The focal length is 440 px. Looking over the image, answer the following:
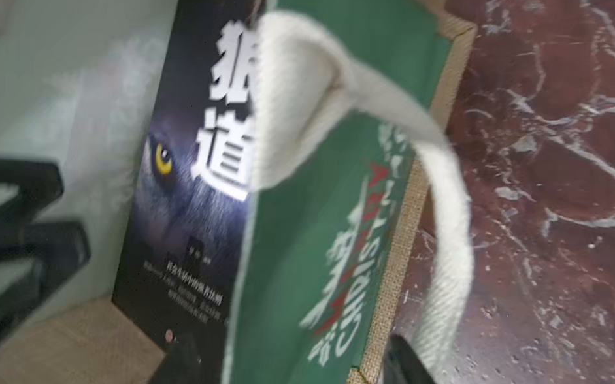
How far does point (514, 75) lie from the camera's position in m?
0.292

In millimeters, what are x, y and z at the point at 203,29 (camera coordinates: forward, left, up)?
(266, 67, 98)

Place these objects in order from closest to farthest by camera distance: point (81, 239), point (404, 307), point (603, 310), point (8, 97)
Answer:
point (81, 239)
point (8, 97)
point (603, 310)
point (404, 307)

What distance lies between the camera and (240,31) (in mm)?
250

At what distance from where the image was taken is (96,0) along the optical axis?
0.231m

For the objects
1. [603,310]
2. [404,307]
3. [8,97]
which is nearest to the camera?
[8,97]

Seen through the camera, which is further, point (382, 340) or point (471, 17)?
point (382, 340)

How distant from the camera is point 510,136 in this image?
11.66 inches

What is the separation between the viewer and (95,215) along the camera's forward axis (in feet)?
0.949

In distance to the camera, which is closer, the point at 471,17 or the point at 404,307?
the point at 471,17

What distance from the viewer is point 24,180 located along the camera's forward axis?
162 millimetres

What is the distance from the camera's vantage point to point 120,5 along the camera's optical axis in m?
0.245

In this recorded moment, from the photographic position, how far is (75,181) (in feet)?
0.889

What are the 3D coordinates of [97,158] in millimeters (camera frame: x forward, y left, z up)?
(278, 136, 21)

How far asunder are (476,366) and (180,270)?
200mm

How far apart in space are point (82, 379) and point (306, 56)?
222mm

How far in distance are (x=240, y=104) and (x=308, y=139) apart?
0.148 m

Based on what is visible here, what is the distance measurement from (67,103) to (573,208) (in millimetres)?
311

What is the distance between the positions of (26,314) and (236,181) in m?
0.135

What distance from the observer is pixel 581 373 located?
0.960ft

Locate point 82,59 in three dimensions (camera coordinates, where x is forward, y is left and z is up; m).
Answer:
(0.242, 0.131, 0.072)

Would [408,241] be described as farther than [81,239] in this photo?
Yes

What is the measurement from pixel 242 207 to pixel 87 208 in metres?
0.109
